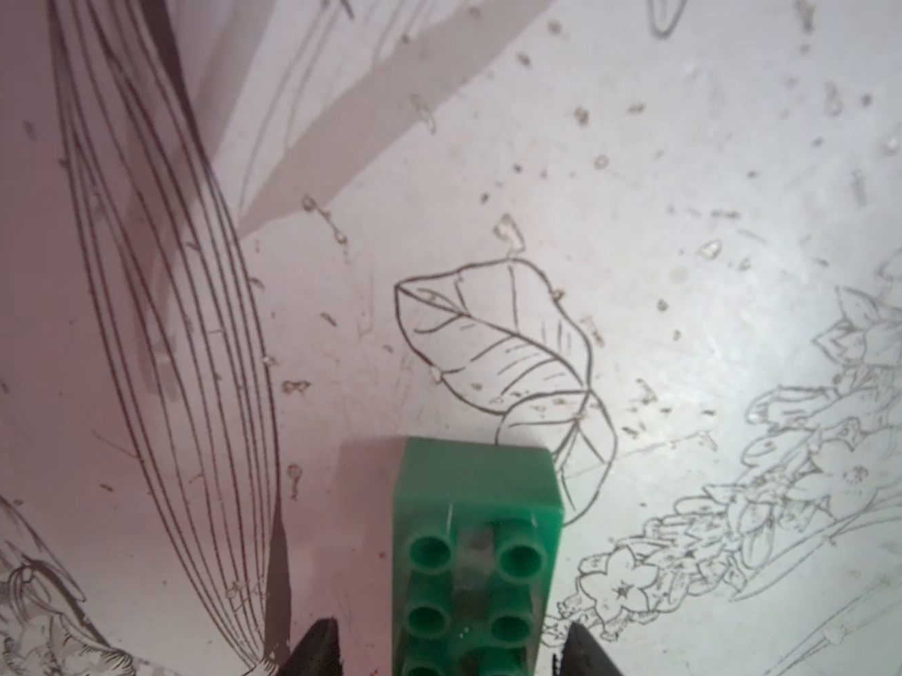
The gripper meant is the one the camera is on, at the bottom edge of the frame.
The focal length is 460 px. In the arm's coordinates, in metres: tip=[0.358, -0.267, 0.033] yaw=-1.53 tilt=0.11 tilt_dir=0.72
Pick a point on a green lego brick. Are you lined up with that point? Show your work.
Green lego brick: pixel (477, 556)
Going straight down, the gripper lands at: (458, 570)
Error right in the picture ≈ 0.005 m
Error up in the picture ≈ 0.023 m
Picture right, in the arm's axes = (cos(yaw), sin(yaw)) = (cos(-1.53), sin(-1.53)) = (0.041, -0.999)
Picture up, in the arm's axes = (-sin(yaw), cos(yaw)) = (0.999, 0.041)
Move = error right × picture right + error up × picture up = 0.005 × (0.041, -0.999) + 0.023 × (0.999, 0.041) = (0.023, -0.004) m
Goal = tip + move = (0.358, -0.267) + (0.023, -0.004) = (0.381, -0.271) m
Length of the move = √(0.023² + (-0.004)²) = 0.023 m
Lined up (within 0.02 m)? 0.023 ≥ 0.02, so no
